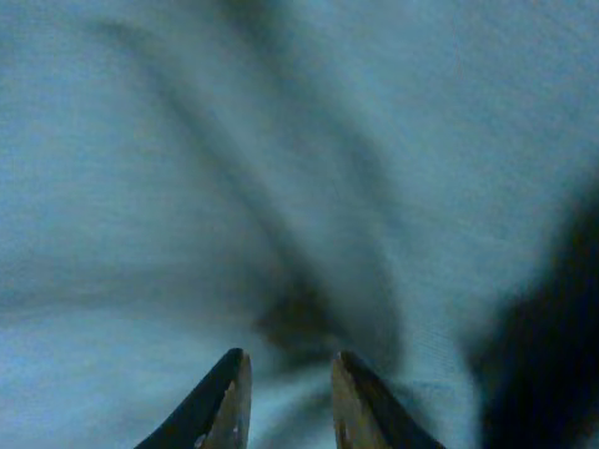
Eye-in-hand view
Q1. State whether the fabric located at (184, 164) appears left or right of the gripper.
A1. left

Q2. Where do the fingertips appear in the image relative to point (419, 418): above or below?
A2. above

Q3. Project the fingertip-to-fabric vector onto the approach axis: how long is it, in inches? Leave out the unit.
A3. 0.8

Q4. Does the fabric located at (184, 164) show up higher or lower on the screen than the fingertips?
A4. higher

